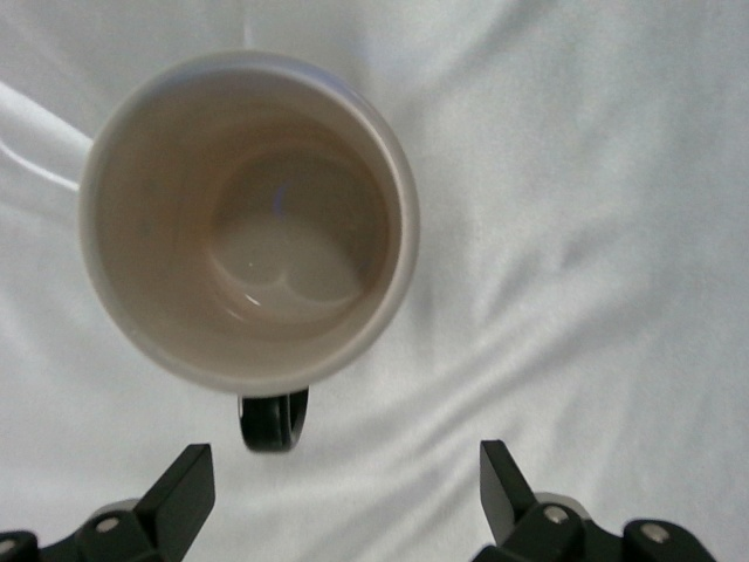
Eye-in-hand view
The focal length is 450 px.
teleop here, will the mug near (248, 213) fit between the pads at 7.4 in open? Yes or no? yes
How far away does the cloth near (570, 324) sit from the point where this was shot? 20.2 cm
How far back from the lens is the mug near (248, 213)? 19.4 cm
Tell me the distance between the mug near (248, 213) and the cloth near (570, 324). 15.0 cm
